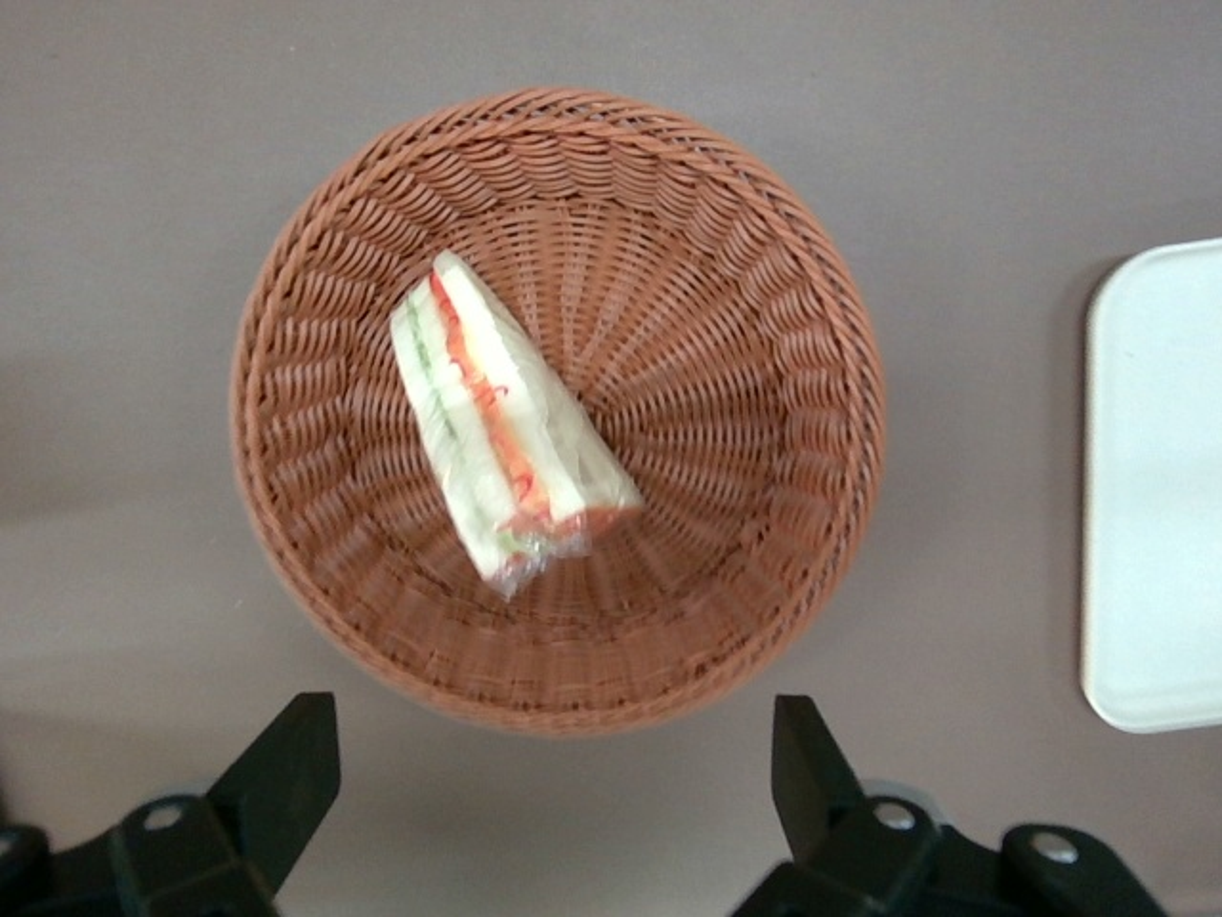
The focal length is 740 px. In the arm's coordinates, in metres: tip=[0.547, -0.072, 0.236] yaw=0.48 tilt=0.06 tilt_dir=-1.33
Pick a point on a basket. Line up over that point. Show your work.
Basket: pixel (764, 344)
Going straight down, the gripper lands at: (584, 548)
Offset right in the picture ≈ 0.084 m
Offset up in the picture ≈ 0.066 m
Picture right, in the arm's axes = (cos(yaw), sin(yaw)) = (cos(0.48), sin(0.48)) = (0.887, 0.462)
Picture up, in the arm's axes = (-sin(yaw), cos(yaw)) = (-0.462, 0.887)
Move = offset right × picture right + offset up × picture up = 0.084 × (0.887, 0.462) + 0.066 × (-0.462, 0.887) = (0.044, 0.097) m
New position = tip + move = (0.547, -0.072) + (0.044, 0.097) = (0.591, 0.025) m
Length of the move = √(0.044² + 0.097²) = 0.107 m
Lined up to begin with (within 0.02 m)? 0.107 ≥ 0.02, so no
